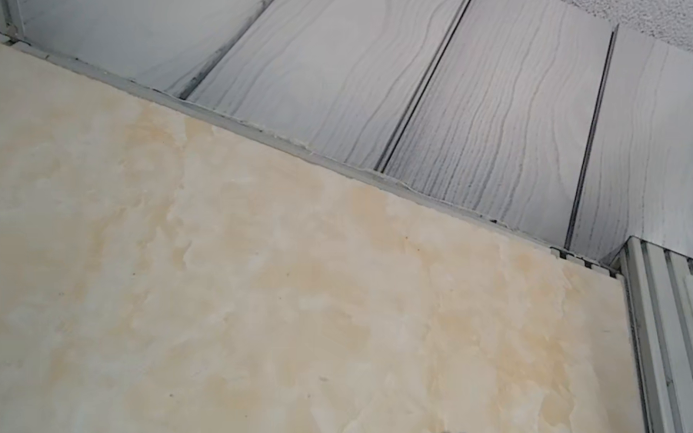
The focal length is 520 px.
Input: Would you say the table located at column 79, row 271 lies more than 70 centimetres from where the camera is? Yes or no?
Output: no
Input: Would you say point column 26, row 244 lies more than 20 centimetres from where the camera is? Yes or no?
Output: yes
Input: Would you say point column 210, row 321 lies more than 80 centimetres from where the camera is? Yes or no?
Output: no
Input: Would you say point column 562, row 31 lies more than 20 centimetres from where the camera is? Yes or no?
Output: yes
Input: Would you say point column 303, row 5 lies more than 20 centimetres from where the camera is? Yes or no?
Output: yes
